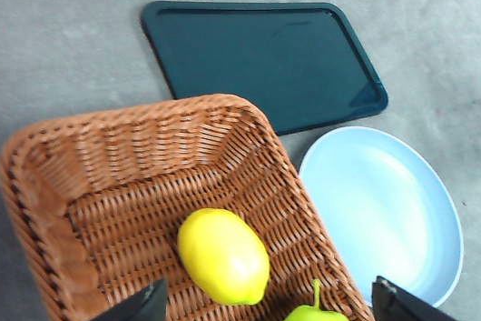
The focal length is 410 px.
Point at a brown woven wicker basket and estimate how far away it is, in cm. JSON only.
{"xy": [102, 186], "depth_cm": 31.7}
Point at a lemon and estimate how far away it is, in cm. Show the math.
Location: (222, 253)
Endpoints: (186, 218), (262, 295)
Size in pixels = √((262 − 186)² + (295 − 218)²) = 108 px
Actual size ≈ 7.7 cm
Distance from the camera = focal length × actual size ÷ size in pixels = 410 × 7.7 ÷ 108 = 29.2 cm
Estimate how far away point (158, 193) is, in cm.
33.5
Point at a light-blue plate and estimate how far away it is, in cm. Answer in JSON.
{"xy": [386, 207], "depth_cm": 45.2}
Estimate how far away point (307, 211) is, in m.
0.326
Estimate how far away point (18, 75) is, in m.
0.339
